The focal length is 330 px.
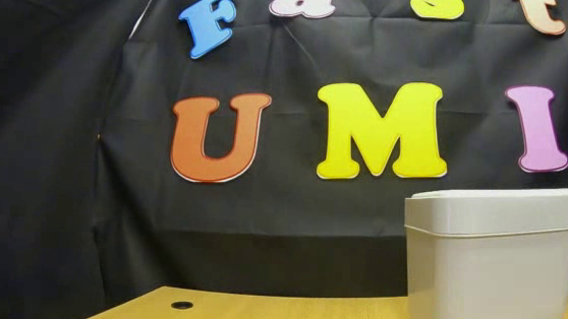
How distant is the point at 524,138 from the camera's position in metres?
0.68

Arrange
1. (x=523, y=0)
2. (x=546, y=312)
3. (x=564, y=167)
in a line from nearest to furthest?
1. (x=546, y=312)
2. (x=564, y=167)
3. (x=523, y=0)

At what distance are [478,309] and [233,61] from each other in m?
0.94

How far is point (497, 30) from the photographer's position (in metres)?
0.79

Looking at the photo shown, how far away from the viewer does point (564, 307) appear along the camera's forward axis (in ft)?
0.72

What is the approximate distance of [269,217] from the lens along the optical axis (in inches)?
31.20

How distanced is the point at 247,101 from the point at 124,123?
389mm

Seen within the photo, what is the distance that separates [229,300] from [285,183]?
0.35 m

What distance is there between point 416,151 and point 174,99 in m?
0.72

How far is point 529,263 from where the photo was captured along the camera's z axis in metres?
0.23

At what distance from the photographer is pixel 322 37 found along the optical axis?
0.92 m

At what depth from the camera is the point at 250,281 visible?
2.508 ft

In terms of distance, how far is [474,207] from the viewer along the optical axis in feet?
0.84

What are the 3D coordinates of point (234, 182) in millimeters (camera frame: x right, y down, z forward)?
(-129, 64, 834)

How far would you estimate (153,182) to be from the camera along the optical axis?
2.888ft

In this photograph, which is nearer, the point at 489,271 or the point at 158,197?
the point at 489,271

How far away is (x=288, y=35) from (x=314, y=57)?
0.13m

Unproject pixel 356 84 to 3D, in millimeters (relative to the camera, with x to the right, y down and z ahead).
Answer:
(186, -232, 844)

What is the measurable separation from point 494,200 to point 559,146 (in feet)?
2.16

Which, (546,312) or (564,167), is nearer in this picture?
(546,312)

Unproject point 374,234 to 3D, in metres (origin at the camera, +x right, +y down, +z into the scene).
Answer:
(0.212, 0.202, 0.733)

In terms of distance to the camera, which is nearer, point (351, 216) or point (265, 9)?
point (351, 216)

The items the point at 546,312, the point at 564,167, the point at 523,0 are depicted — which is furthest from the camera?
the point at 523,0
